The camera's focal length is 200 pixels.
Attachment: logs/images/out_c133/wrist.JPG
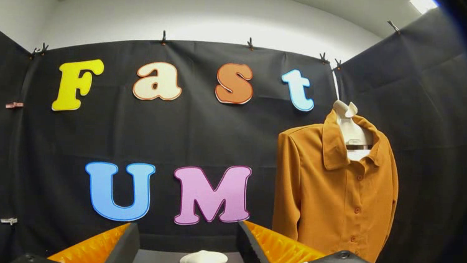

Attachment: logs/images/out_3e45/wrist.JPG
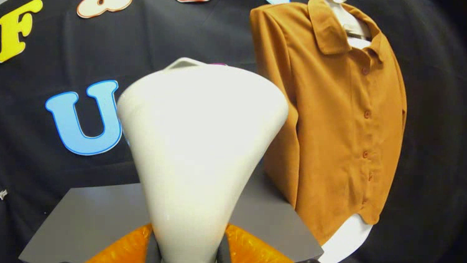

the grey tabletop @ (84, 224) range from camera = 1.0 ft.
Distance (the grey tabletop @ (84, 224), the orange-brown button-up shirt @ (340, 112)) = 1.8 ft.
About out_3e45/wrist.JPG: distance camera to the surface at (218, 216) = 0.4 ft.
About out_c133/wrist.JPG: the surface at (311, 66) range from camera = 4.2 ft.
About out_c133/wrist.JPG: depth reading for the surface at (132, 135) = 2.8 ft.
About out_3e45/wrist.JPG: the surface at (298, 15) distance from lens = 1.0 ft.
